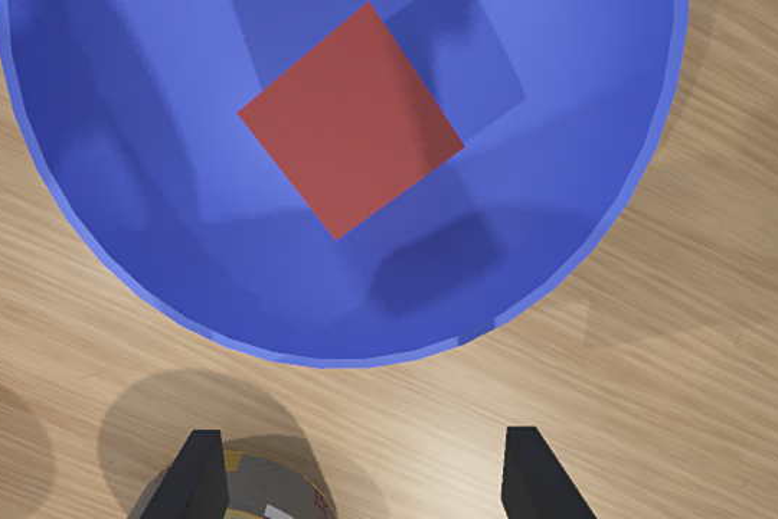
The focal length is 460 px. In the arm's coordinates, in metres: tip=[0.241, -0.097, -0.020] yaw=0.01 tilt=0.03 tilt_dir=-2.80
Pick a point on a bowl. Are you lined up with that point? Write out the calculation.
Bowl: at (247, 234)
Where the gripper would land: (364, 349)
Gap right in the image ~ -0.036 m
Gap up in the image ~ 0.045 m
Image right, in the arm's axes = (cos(yaw), sin(yaw)) = (cos(0.01), sin(0.01)) = (1.000, 0.010)
Image up, in the arm's axes = (-sin(yaw), cos(yaw)) = (-0.010, 1.000)
Move = gap right * image right + gap up * image up = -0.036 * (1.000, 0.010) + 0.045 * (-0.010, 1.000) = (-0.036, 0.045) m
New position = tip + move = (0.241, -0.097) + (-0.036, 0.045) = (0.205, -0.052) m
Length of the move = sqrt((-0.036)**2 + 0.045**2) = 0.058 m
Lined up (within 0.02 m)? 0.058 >= 0.02, so no
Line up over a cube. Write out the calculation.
Cube: at (352, 123)
Where the gripper would land: (364, 349)
Gap right in the image ~ -0.001 m
Gap up in the image ~ 0.078 m
Image right, in the arm's axes = (cos(yaw), sin(yaw)) = (cos(0.01), sin(0.01)) = (1.000, 0.010)
Image up, in the arm's axes = (-sin(yaw), cos(yaw)) = (-0.010, 1.000)
Move = gap right * image right + gap up * image up = -0.001 * (1.000, 0.010) + 0.078 * (-0.010, 1.000) = (-0.002, 0.078) m
New position = tip + move = (0.241, -0.097) + (-0.002, 0.078) = (0.239, -0.019) m
Length of the move = sqrt((-0.002)**2 + 0.078**2) = 0.078 m
Lined up before the move (within 0.02 m)? 0.078 >= 0.02, so no
